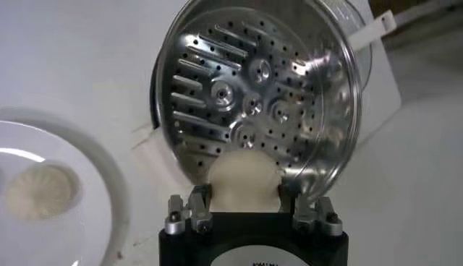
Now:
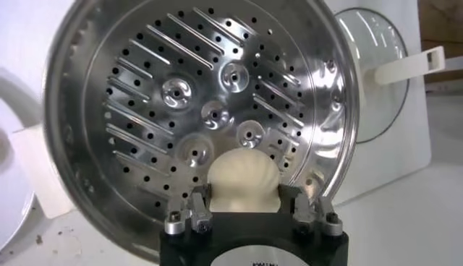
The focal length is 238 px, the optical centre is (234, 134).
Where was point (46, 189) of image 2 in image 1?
[166, 185]
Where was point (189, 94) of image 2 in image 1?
[230, 92]
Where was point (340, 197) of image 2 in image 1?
hidden
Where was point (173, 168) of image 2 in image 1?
hidden
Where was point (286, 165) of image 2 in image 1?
[310, 129]
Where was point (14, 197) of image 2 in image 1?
[91, 224]
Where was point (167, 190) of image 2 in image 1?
hidden
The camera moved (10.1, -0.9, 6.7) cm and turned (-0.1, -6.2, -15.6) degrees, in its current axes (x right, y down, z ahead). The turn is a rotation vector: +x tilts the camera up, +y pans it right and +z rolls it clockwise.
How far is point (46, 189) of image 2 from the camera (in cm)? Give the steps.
Match in image 1: (166, 185)
Lens distortion: small
With the camera's turn undone = (166, 185) rotated by (0.1, 6.2, 15.6) degrees = (182, 167)
Shift in x = 182 - 46 = 136 px
Pixels from centre = 182 - 234 = -52 px
Depth = (focal length * move right - pixels from centre * move ahead) / shift = (238 * 10.1 - (-52) * 6.7) / 136 = (2403.8 - (-348.4)) / 136 = 2752.2 / 136 = 20.2 cm
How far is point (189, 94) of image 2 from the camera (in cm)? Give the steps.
Match in image 1: (230, 92)
Lens distortion: small
With the camera's turn undone = (230, 92) rotated by (0.1, 6.2, 15.6) degrees = (267, 95)
Shift in x = 267 - 189 = 78 px
Pixels from centre = 267 - 234 = 33 px
Depth = (focal length * move right - pixels from centre * move ahead) / shift = (238 * 10.1 - 33 * 6.7) / 78 = (2403.8 - 221.1) / 78 = 2182.7 / 78 = 28.0 cm
